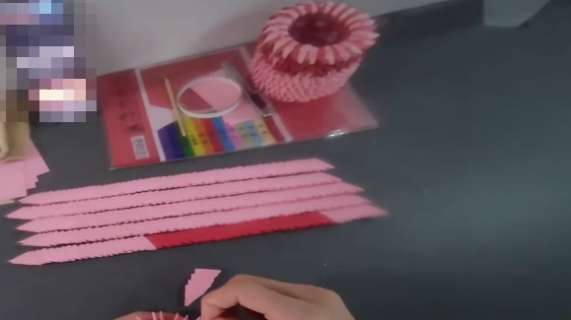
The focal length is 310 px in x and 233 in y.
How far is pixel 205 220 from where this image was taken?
1.057 ft

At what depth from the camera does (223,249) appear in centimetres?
30.6

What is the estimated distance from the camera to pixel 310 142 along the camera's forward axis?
438mm

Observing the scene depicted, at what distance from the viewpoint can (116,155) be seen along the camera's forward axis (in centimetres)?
35.4

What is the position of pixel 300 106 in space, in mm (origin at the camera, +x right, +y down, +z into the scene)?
(12, -80, 467)

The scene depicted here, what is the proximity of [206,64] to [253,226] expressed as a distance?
304 millimetres

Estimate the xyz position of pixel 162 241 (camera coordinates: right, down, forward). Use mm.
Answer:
(-107, 99, 292)

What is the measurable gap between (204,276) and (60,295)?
15.0 cm

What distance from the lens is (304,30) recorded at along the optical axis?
47.7cm

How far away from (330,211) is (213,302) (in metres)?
0.205

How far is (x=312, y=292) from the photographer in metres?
0.203

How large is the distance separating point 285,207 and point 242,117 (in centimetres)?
16.0

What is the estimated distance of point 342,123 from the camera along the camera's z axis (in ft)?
1.501

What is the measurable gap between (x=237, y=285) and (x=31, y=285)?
21.9cm

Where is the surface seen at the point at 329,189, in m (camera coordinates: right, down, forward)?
(0.045, 0.042, 0.386)

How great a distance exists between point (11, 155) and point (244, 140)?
0.285m

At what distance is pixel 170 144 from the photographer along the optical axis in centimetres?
38.4

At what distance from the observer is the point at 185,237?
303 mm
